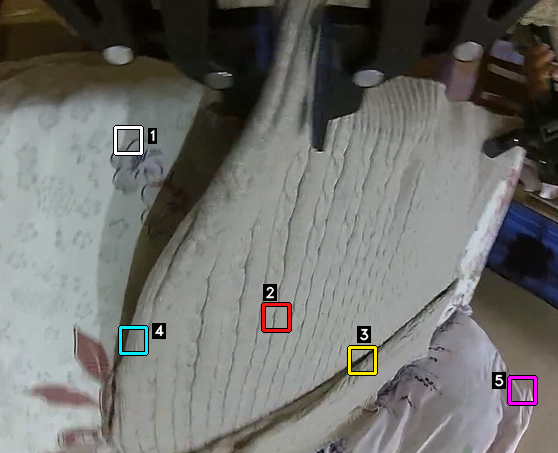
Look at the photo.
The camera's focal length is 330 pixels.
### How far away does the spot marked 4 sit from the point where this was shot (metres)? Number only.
0.122

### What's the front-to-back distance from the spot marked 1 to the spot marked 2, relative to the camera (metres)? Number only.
0.081

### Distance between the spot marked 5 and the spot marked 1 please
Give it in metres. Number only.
0.830

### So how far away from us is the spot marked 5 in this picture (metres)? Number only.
0.514

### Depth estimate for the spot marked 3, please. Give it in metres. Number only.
0.330

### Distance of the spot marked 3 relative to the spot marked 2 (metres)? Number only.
0.197

